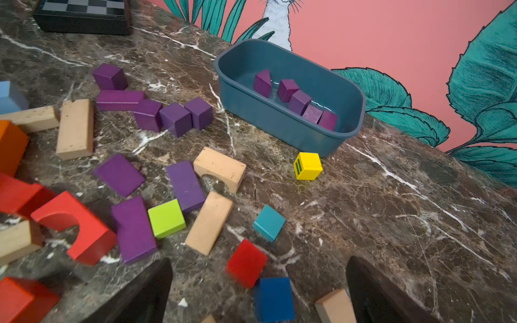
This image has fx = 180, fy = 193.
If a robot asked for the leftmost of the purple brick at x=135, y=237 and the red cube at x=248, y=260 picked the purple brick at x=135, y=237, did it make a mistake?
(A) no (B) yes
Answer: A
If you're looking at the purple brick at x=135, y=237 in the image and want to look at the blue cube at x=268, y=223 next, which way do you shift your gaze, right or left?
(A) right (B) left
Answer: A
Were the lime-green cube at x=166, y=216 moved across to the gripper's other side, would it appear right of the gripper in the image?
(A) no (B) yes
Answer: B
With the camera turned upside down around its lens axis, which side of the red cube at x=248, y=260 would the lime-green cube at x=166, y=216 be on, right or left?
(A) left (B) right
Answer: B
